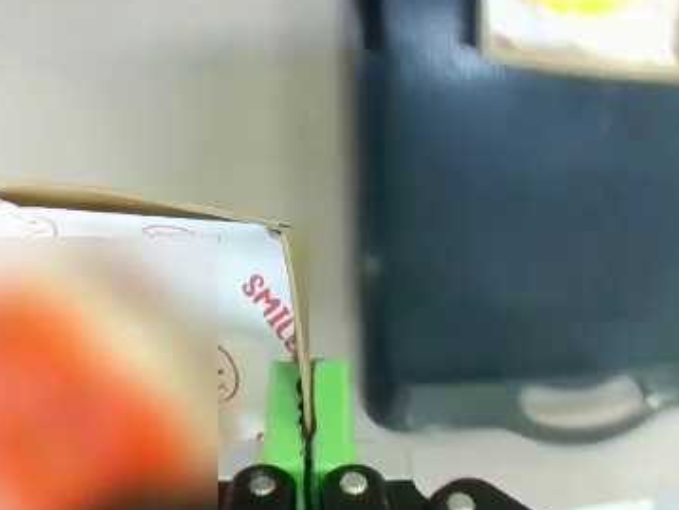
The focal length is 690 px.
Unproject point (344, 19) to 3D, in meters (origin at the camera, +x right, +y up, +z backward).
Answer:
(0.003, 0.123, -0.347)

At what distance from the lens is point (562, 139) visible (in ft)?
1.22

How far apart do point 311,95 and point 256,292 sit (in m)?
0.24

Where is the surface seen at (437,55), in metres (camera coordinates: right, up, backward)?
(0.053, 0.105, -0.353)

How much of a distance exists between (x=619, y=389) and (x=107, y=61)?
14.71 inches

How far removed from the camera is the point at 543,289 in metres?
0.40

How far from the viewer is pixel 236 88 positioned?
0.36m

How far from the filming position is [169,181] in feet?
1.24

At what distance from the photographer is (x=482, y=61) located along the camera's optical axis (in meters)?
0.35

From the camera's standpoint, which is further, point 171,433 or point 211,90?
point 211,90

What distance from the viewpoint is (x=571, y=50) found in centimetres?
33.5

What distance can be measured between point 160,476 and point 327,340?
12.16 inches

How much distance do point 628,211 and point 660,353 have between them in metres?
0.11

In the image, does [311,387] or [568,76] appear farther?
[568,76]

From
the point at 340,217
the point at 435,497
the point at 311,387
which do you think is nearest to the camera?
the point at 435,497

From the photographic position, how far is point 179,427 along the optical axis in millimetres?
110

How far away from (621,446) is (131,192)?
0.37 metres

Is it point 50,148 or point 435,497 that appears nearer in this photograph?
point 435,497

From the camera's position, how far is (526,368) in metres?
0.42

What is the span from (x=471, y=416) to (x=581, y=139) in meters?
0.18

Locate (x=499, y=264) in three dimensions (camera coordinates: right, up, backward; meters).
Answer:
(0.094, -0.006, -0.396)

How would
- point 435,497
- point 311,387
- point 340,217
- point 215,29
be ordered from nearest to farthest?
point 435,497
point 311,387
point 215,29
point 340,217

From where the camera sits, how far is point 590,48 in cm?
33.5
